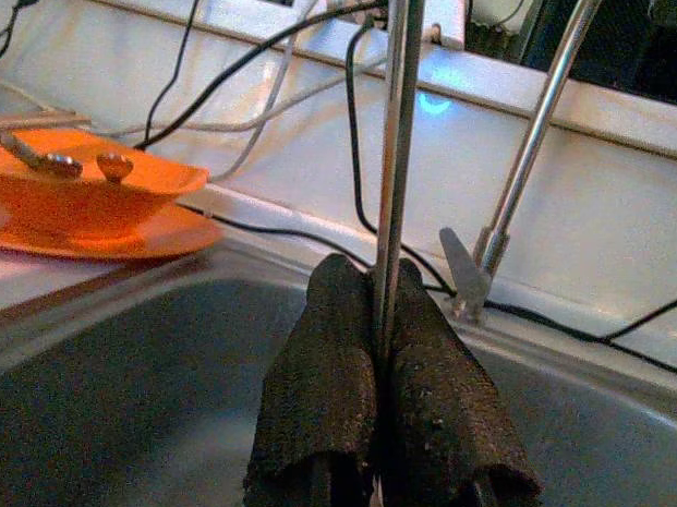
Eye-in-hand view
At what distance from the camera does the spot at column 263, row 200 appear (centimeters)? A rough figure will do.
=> 49 cm
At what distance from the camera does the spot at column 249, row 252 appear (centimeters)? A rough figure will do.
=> 42 cm
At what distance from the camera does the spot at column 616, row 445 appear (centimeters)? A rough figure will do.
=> 36 cm
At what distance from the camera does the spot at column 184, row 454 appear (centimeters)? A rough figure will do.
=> 36 cm
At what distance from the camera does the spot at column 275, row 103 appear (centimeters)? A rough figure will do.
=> 46 cm
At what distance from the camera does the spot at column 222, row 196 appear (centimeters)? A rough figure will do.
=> 49 cm
